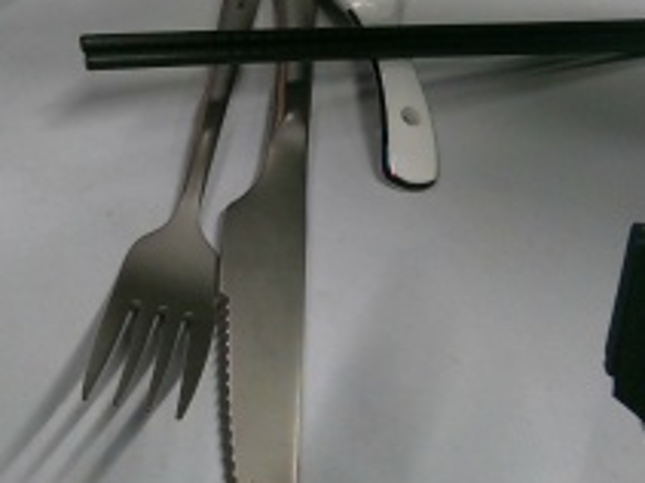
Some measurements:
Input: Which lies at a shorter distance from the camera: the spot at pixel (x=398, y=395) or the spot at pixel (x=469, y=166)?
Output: the spot at pixel (x=398, y=395)
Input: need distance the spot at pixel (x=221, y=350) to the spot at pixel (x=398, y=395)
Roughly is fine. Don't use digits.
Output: four centimetres
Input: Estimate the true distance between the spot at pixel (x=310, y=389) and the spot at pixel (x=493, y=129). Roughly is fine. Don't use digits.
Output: twelve centimetres
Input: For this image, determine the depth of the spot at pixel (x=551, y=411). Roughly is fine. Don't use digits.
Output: sixteen centimetres
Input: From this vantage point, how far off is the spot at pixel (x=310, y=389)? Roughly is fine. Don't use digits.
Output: fifteen centimetres
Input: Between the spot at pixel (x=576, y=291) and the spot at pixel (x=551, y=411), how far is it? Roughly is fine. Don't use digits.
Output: four centimetres
